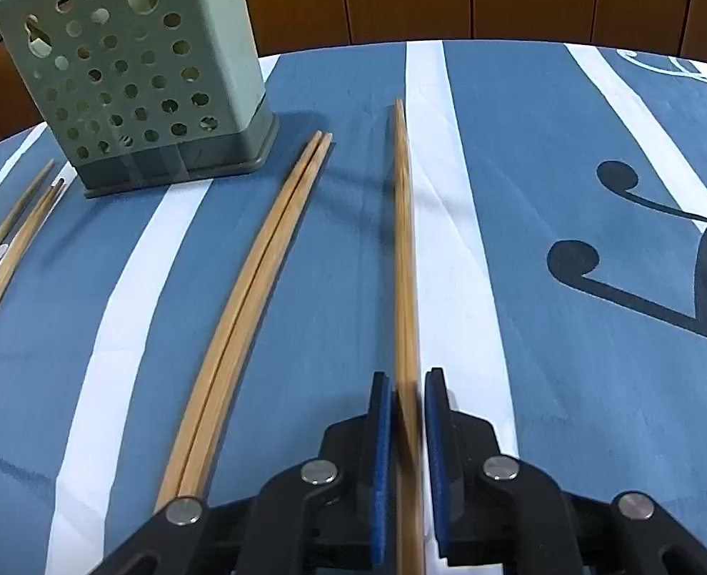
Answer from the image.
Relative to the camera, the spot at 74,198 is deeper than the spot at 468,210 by 6.8 cm.
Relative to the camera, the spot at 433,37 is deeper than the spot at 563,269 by 103.3 cm.
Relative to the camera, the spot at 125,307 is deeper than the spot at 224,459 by 4.7 cm.
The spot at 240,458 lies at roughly 12.5 cm from the camera.
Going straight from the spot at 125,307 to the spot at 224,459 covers 8.7 cm.
